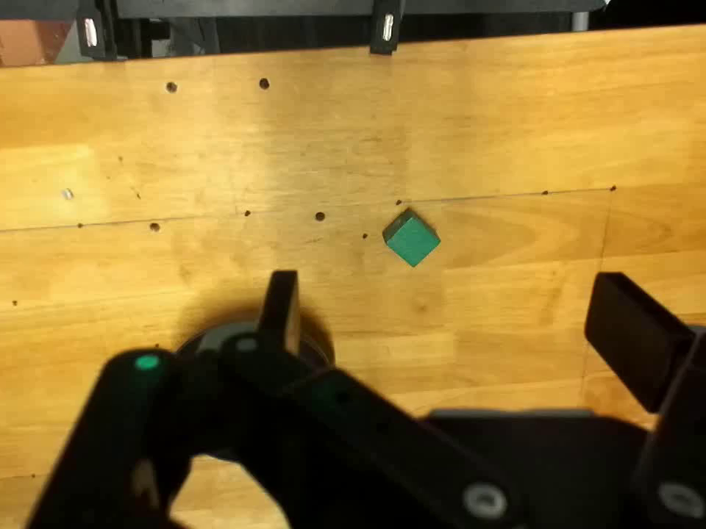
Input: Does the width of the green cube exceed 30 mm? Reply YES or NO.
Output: YES
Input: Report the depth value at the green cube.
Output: roughly 512 mm
